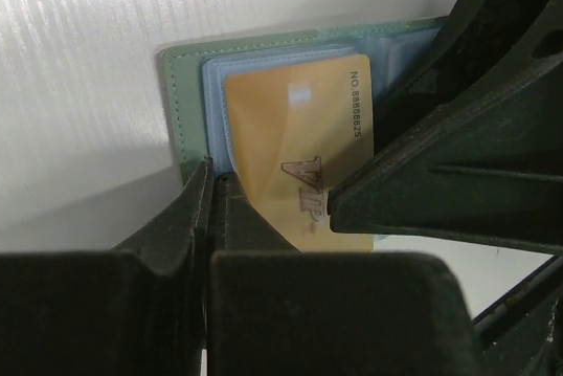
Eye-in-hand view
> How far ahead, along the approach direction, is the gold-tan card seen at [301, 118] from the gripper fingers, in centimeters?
1.8 cm
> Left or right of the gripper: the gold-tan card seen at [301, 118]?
right
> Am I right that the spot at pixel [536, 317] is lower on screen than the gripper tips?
yes
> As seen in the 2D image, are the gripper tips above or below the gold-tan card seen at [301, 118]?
below
